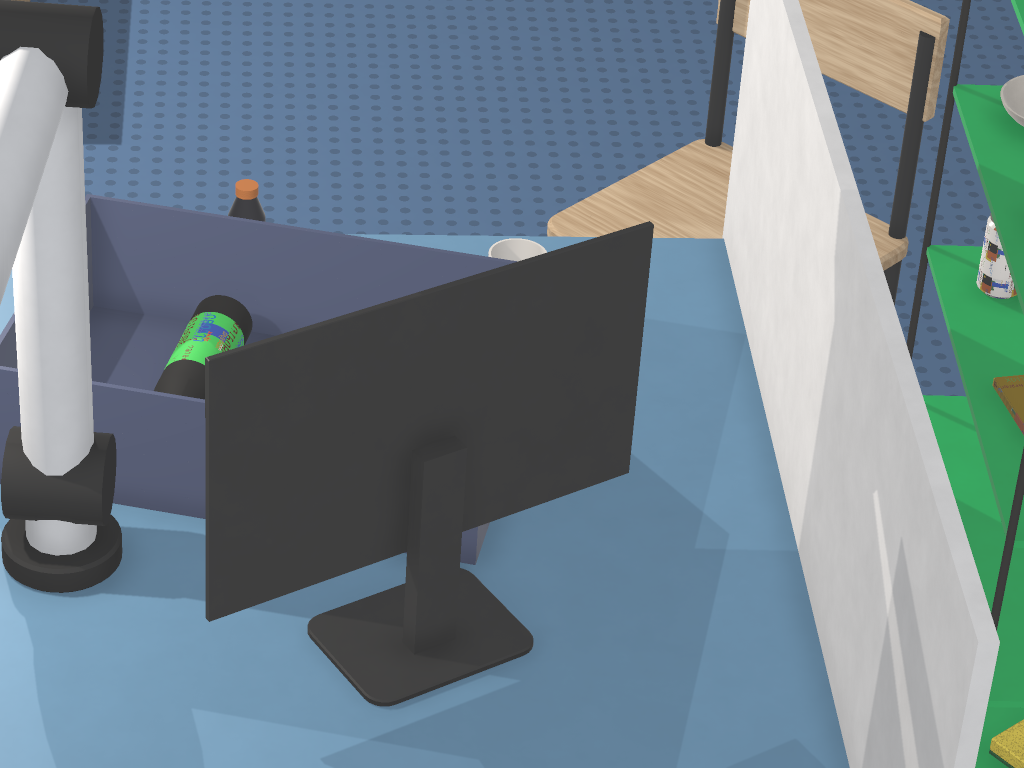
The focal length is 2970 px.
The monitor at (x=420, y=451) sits 3.2 meters from the camera.
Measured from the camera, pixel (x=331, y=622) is 3.4 meters away.
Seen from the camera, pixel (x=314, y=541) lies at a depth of 3.2 meters.
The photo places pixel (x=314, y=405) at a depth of 3.1 meters.
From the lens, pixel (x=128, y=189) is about 5.6 meters away.
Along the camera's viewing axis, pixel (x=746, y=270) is 3.9 meters out.
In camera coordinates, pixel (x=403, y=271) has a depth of 3.8 meters.
